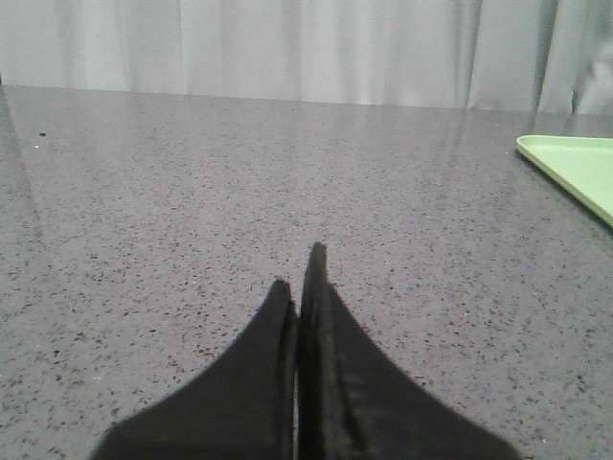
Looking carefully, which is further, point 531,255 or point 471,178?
point 471,178

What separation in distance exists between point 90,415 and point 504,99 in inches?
28.14

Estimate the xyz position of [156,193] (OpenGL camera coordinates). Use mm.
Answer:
(-125, 13, -390)

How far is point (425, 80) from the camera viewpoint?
726 mm

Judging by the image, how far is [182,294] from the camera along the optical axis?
10.32 inches

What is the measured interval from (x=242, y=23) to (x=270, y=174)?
1.175 feet

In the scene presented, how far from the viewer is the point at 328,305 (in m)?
0.101

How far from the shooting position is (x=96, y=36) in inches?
27.93

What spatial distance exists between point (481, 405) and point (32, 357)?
0.650 feet

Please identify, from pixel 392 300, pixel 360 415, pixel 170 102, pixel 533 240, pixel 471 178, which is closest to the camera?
pixel 360 415

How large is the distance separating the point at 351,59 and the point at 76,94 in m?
0.423

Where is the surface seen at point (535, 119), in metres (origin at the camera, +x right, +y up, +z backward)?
(0.332, 0.130, -0.689)

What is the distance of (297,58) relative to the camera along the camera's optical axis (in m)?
0.722

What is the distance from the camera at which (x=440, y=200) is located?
397 millimetres

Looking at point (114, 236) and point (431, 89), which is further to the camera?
point (431, 89)

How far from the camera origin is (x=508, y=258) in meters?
0.312

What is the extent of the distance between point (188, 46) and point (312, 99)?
20.4 centimetres

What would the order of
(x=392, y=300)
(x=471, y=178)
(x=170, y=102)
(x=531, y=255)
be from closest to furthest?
(x=392, y=300) → (x=531, y=255) → (x=471, y=178) → (x=170, y=102)

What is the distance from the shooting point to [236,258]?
0.299 meters

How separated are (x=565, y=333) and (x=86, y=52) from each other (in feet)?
2.405

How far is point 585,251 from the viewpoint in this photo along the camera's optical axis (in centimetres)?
32.4

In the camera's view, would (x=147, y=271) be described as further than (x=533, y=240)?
No

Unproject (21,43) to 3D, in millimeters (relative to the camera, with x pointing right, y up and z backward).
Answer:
(-435, 251, -720)
